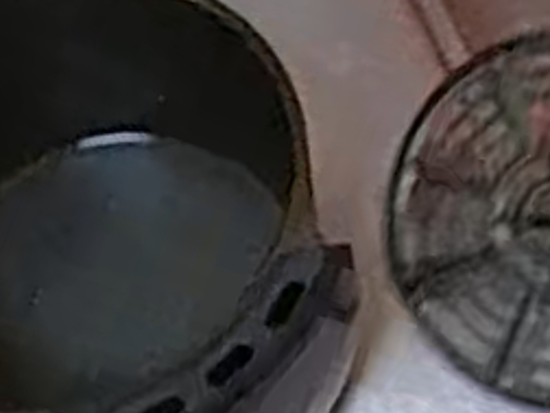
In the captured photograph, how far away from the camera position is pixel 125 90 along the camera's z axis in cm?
56.7

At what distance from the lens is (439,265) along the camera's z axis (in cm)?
53.8

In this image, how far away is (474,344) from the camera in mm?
532

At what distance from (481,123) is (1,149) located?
0.651 ft

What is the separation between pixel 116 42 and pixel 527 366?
212 millimetres

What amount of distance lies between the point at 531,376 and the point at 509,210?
0.213ft

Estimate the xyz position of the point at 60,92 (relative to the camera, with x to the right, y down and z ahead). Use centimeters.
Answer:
(-8.8, -4.7, 57.5)

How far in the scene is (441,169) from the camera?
1.768 ft

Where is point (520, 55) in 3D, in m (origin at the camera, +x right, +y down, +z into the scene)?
(0.095, -0.058, 0.524)

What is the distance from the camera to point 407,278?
54.3cm

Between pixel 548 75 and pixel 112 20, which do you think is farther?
pixel 112 20

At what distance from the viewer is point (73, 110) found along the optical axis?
573 millimetres

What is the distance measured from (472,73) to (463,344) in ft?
0.349

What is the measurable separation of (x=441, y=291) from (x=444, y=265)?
0.010 meters

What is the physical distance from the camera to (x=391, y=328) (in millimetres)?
536

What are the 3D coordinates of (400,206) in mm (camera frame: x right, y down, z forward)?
(50, 0, 546)

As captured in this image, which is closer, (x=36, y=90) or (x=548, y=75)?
(x=548, y=75)

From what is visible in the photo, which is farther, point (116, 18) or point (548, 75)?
point (116, 18)

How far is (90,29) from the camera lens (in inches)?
22.62

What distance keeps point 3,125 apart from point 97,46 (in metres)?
0.051

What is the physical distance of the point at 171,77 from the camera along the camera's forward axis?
0.558m
